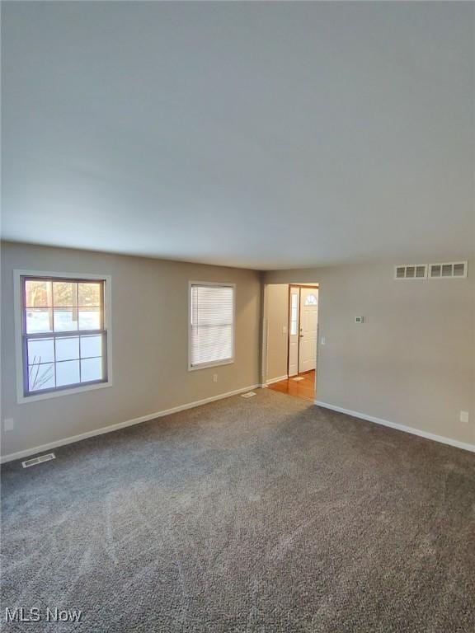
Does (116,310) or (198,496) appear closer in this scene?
(198,496)

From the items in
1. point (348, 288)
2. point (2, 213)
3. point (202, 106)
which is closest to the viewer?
point (202, 106)

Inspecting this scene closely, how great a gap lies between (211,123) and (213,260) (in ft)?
11.7

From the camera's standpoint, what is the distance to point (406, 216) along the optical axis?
6.82 feet

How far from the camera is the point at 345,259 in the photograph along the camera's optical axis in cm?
426

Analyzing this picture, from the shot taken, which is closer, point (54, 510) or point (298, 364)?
point (54, 510)

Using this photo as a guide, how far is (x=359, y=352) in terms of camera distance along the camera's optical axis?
4848 millimetres

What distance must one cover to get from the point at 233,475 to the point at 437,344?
3144 millimetres

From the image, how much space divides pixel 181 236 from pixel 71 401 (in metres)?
2.67

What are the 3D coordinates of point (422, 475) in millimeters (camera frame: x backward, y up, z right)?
(-3279, -1728, 2005)

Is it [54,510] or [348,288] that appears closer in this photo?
[54,510]

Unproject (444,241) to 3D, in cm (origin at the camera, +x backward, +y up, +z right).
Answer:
(-286, 71, 195)

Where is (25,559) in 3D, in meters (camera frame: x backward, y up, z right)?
(-2.17, -1.74, -1.52)

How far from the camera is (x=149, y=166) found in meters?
1.34

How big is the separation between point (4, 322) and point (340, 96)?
12.5ft

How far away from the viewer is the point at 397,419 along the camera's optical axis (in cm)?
449

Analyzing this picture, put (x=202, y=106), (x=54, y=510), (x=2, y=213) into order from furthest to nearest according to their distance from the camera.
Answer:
(x=54, y=510)
(x=2, y=213)
(x=202, y=106)

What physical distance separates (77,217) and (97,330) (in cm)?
221

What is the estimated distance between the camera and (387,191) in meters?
1.62

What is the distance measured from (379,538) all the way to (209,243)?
2.99 metres

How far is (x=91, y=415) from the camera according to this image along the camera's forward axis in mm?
4078

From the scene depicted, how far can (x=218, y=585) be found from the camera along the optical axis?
6.54ft

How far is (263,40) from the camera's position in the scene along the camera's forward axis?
2.22 ft
